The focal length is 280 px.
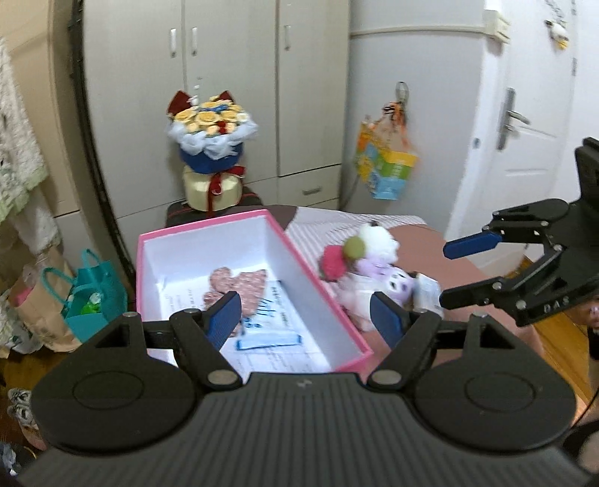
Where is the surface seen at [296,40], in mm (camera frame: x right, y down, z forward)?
(-21, -744, 912)

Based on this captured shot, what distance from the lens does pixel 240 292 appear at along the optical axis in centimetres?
34.9

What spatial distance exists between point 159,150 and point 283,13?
69.2cm

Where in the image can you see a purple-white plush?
(389, 284)

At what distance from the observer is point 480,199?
0.854 metres

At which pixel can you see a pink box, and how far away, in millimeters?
(209, 228), 411 millimeters

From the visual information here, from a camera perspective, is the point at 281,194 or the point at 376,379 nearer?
the point at 376,379

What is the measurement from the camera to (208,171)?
30.56 inches

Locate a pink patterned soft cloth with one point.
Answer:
(239,284)

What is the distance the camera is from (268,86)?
3.167 feet

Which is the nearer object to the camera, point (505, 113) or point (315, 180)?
point (505, 113)

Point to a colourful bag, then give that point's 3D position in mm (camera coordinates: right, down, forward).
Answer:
(385, 161), at (282, -235, 894)

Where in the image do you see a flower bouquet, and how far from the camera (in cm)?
(211, 131), 69.6 cm

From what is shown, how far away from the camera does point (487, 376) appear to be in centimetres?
5.0

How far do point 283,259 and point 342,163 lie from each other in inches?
41.97

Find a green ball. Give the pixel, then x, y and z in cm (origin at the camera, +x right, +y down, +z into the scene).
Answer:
[353,249], at (8.2, 2.9, 43.8)

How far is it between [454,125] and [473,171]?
15.9cm

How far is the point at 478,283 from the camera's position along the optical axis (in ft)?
0.556

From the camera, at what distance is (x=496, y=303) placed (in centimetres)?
15.2

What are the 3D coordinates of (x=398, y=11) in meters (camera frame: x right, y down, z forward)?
(0.361, -0.817, 0.756)

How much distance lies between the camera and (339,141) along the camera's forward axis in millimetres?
1276

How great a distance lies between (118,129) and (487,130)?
3.946 ft
